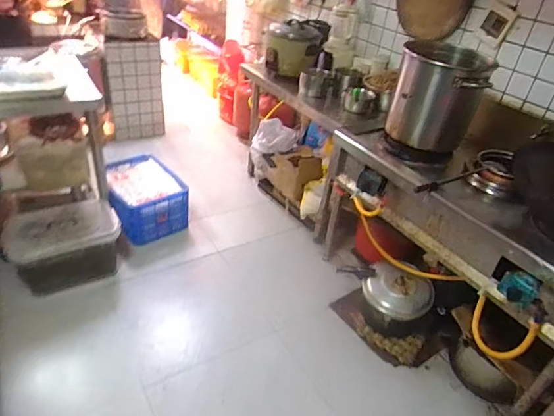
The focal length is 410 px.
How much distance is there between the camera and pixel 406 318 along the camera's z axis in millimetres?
1713

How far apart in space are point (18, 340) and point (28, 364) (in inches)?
6.68

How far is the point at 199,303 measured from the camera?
191.2cm

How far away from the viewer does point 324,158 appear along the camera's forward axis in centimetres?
220.3

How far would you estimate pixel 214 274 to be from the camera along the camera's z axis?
2.055 meters

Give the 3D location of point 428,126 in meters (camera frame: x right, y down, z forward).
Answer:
(0.582, -0.313, 1.571)

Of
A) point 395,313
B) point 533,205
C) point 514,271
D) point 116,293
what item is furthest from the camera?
point 116,293

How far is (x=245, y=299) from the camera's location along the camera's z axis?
1.941m

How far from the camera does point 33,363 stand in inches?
63.44

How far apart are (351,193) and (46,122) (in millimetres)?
1387

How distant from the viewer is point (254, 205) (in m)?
2.570

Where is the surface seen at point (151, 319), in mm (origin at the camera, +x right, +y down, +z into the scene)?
(-563, 498, 1820)

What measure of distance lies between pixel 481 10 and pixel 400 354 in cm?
146.5

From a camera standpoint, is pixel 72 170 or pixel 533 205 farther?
pixel 72 170

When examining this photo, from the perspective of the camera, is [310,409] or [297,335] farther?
[297,335]

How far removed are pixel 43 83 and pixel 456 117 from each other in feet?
5.400

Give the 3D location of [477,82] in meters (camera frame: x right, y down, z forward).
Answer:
(0.674, -0.422, 1.371)

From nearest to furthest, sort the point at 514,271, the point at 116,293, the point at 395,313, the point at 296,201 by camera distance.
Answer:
the point at 514,271 → the point at 395,313 → the point at 116,293 → the point at 296,201

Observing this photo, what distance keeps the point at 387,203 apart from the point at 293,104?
729 millimetres

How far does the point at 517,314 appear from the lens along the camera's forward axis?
4.147ft

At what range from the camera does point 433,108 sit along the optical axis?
1.509 meters

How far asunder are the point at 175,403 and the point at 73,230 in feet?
2.943

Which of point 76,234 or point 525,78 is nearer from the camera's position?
point 525,78
